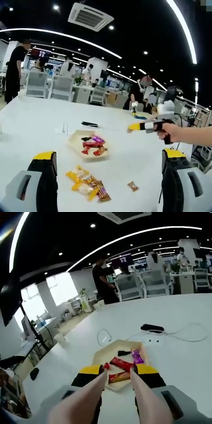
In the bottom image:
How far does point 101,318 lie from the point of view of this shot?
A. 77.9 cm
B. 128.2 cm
A.
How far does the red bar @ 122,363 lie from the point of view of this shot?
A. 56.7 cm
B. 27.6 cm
B.
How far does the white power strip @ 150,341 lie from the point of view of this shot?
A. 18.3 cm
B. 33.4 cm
B.
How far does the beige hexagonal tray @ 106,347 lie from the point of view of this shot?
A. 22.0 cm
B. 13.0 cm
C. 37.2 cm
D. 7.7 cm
C.
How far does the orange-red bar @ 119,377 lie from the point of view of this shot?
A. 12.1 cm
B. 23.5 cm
B.
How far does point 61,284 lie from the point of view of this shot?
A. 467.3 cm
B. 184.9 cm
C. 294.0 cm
A.
